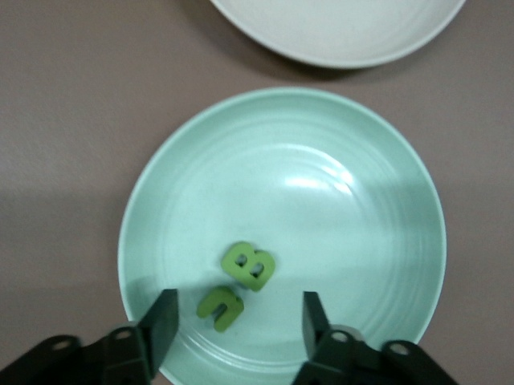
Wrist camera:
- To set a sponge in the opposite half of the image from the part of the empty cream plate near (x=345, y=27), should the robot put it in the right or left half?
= left
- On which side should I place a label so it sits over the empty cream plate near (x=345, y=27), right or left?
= right
